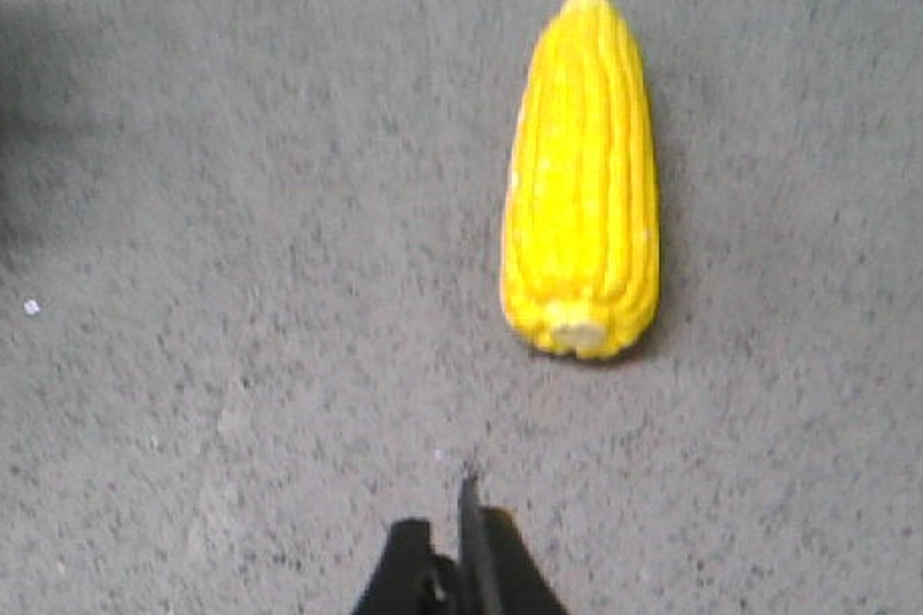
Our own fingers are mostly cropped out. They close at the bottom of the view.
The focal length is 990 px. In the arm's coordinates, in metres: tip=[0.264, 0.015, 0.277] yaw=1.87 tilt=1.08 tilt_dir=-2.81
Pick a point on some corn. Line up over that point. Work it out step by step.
Corn: at (583, 238)
Going straight down, the gripper lands: below the picture
Gap right in the picture ≈ 0.033 m
Gap up in the picture ≈ 0.169 m
Picture right, in the arm's axes = (cos(yaw), sin(yaw)) = (cos(1.87), sin(1.87)) = (-0.295, 0.956)
Picture up, in the arm's axes = (-sin(yaw), cos(yaw)) = (-0.956, -0.295)
Move = gap right × picture right + gap up × picture up = 0.033 × (-0.295, 0.956) + 0.169 × (-0.956, -0.295) = (-0.171, -0.018) m
Target = tip + move = (0.264, 0.015) + (-0.171, -0.018) = (0.093, -0.003) m
Distance to move = √((-0.171)² + (-0.018)²) = 0.172 m
Already lined up (within 0.02 m)? 0.172 ≥ 0.02, so no
